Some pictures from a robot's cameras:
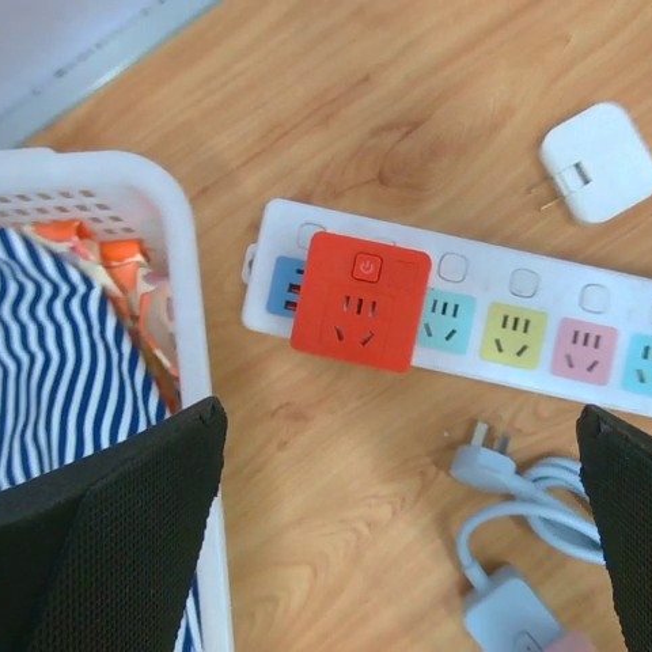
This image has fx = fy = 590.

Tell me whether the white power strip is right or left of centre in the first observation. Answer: right
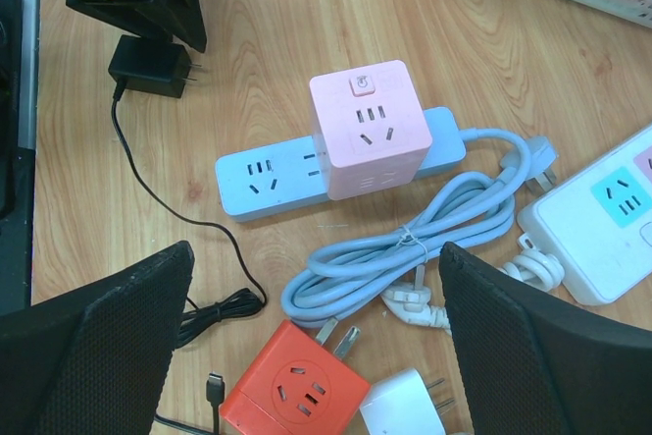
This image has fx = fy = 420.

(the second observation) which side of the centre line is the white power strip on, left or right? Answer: right
